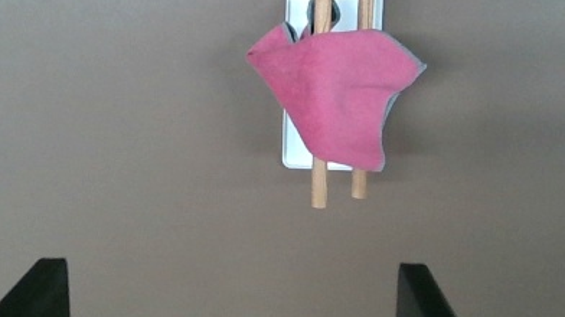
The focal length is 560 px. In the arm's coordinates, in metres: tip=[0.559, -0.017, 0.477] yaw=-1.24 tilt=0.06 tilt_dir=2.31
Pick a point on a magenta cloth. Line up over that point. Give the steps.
Magenta cloth: at (337, 84)
Where the gripper would land: (285, 90)
Error right in the picture ≈ 0.053 m
Error up in the picture ≈ 0.021 m
Picture right, in the arm's axes = (cos(yaw), sin(yaw)) = (cos(-1.24), sin(-1.24)) = (0.325, -0.946)
Picture up, in the arm's axes = (-sin(yaw), cos(yaw)) = (0.946, 0.325)
Move = error right × picture right + error up × picture up = 0.053 × (0.325, -0.946) + 0.021 × (0.946, 0.325) = (0.037, -0.043) m
Goal = tip + move = (0.559, -0.017) + (0.037, -0.043) = (0.596, -0.060) m
Distance to move = √(0.037² + (-0.043)²) = 0.057 m
Lined up to begin with (within 0.02 m)? 0.057 ≥ 0.02, so no
